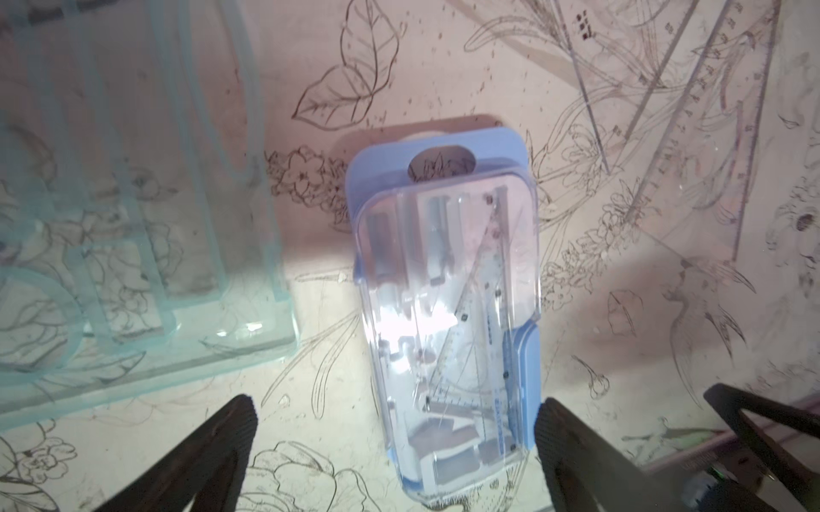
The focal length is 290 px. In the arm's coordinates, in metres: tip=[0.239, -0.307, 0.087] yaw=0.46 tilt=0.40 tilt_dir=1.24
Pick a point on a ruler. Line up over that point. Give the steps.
Ruler: at (693, 190)
Spot straight below the gripper: (358, 318)
Gap right in the image ≈ 0.257 m
Gap up in the image ≈ 0.067 m
Image right, in the arm's axes = (cos(yaw), sin(yaw)) = (cos(0.46), sin(0.46)) = (0.896, 0.444)
Image up, in the arm's axes = (-sin(yaw), cos(yaw)) = (-0.444, 0.896)
Move = gap right × image right + gap up × image up = 0.257 × (0.896, 0.444) + 0.067 × (-0.444, 0.896) = (0.201, 0.174) m
Goal = tip + move = (0.239, -0.307) + (0.201, 0.174) = (0.440, -0.133) m
Distance to move = √(0.201² + 0.174²) = 0.266 m
Lined up before moving (within 0.02 m)? 0.266 ≥ 0.02, so no
